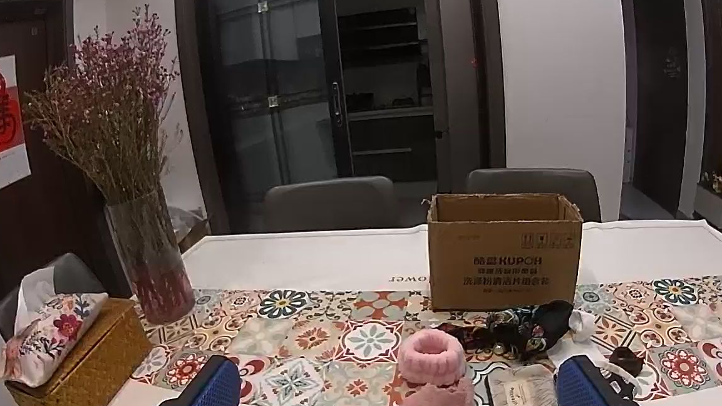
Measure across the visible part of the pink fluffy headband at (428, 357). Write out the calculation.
Actual size ≈ 8.3 cm
Edge pixels: (397, 360), (465, 355)
Size in pixels = sqrt((465 - 397)^2 + (360 - 355)^2) = 68 px
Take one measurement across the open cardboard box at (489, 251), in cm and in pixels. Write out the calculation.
Actual size ≈ 23.0 cm
Edge pixels: (428, 252), (581, 251)
Size in pixels = sqrt((581 - 428)^2 + (252 - 251)^2) = 153 px
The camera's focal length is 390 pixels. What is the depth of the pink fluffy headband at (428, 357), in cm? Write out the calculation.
Distance = focal length * actual size / size in pixels = 390 * 8.3 / 68 = 47.6 cm
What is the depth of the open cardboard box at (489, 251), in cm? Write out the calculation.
Distance = focal length * actual size / size in pixels = 390 * 23.0 / 153 = 58.6 cm
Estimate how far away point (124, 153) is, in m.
0.501
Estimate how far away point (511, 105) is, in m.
1.547
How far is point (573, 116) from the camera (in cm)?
152.3
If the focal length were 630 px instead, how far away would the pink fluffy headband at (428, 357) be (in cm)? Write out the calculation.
Distance = focal length * actual size / size in pixels = 630 * 8.3 / 68 = 76.9 cm
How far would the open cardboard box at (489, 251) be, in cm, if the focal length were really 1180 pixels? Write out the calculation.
Distance = focal length * actual size / size in pixels = 1180 * 23.0 / 153 = 177.4 cm
